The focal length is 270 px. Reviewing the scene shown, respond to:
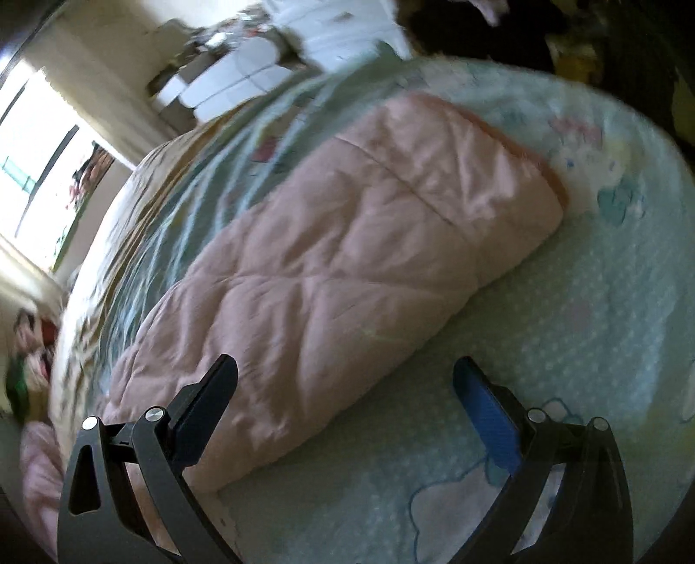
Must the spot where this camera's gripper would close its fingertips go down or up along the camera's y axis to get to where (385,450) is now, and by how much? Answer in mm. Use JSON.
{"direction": "down", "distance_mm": 30}

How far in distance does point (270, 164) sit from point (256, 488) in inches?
9.32

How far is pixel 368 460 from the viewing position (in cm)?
9.2

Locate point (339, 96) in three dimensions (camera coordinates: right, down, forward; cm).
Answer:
(-0.7, -19.4, 22.5)

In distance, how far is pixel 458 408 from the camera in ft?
0.291

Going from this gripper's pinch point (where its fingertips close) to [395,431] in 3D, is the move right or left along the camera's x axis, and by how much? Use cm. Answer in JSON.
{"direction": "right", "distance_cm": 1.9}

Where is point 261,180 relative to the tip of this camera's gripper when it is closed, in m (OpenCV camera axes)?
(-0.072, -0.124, 0.074)

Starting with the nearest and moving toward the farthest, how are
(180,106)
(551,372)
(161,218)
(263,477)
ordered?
(551,372), (263,477), (161,218), (180,106)

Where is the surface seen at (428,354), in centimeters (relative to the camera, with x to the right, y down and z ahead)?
(3.4, 2.9, 10.4)

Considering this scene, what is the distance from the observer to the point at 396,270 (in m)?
0.098

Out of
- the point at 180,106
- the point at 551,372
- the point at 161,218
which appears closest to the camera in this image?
the point at 551,372

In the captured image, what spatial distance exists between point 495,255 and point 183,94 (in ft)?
7.084

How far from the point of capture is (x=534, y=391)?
7.6 centimetres

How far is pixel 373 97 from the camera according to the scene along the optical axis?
0.693ft

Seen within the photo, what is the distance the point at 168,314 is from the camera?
5.54 inches

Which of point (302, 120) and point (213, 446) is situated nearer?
point (213, 446)

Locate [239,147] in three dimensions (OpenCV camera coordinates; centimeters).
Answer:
(-11.6, -15.2, 24.9)

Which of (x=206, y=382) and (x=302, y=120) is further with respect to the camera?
(x=302, y=120)

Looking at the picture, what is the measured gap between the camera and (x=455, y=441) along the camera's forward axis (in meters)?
0.082

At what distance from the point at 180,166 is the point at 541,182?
48.3cm

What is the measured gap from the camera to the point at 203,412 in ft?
0.242

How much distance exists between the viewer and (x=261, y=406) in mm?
97

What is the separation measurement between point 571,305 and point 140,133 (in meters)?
2.780

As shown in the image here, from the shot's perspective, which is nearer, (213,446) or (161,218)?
(213,446)

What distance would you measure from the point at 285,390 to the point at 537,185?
0.137 metres

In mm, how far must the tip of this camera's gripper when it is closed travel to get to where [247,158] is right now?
215

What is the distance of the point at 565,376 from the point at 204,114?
84.99 inches
